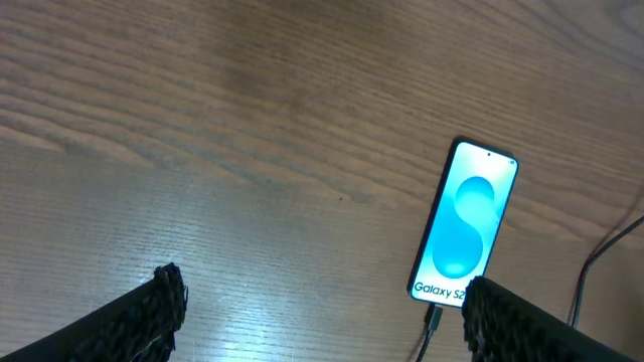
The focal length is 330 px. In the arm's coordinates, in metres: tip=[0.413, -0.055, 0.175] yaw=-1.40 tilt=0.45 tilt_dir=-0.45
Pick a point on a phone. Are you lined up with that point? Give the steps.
Phone: at (481, 167)
Spot straight below the gripper: (262, 202)
Gap right in the image ≈ 0.205 m
Gap up in the image ≈ 0.028 m
Image right, in the arm's axes = (cos(yaw), sin(yaw)) = (cos(-1.40), sin(-1.40)) = (0.170, -0.985)
Image up, in the arm's axes = (-sin(yaw), cos(yaw)) = (0.985, 0.170)
Move = gap right × image right + gap up × image up = 0.205 × (0.170, -0.985) + 0.028 × (0.985, 0.170) = (0.062, -0.197) m
Goal = tip + move = (0.413, -0.055) + (0.062, -0.197) = (0.475, -0.252) m
Distance to move = √(0.062² + (-0.197)²) = 0.207 m
Lined up (within 0.02 m)? 0.207 ≥ 0.02, so no
